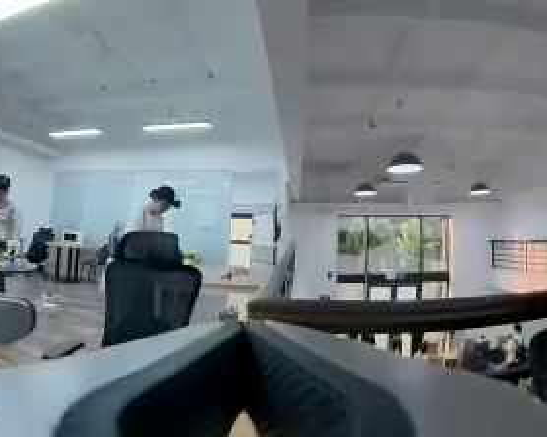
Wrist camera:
Range to the spot at pixel (225, 26)? Roughly is fine. Don't use digits.
Answer:
three hundred fifteen centimetres
Check whether the distance from the camera to the spot at pixel (385, 326) is below 33 centimetres. True or false?
Answer:
false
Tell me: the spot at pixel (159, 328) or the spot at pixel (454, 39), which is nearer the camera?
Answer:
the spot at pixel (159, 328)
In the actual world, the spot at pixel (159, 328) is how far from the spot at pixel (385, 326)? Roughly is fine. Don't use digits.
Answer:
one hundred ten centimetres
Say the depth of the spot at pixel (16, 59). Roughly is fine. Don't use digits.
Answer:
three hundred twenty-two centimetres
Any idea how far the spot at pixel (454, 39) is from the spot at pixel (499, 94)? Roughly is fine. Don't use digits.
Answer:
one hundred eighty centimetres
Tell me by how much the spot at pixel (499, 94) is farther from the camera than the spot at pixel (118, 49). Roughly is fine. Don't use digits.
Answer:
sixty-nine centimetres
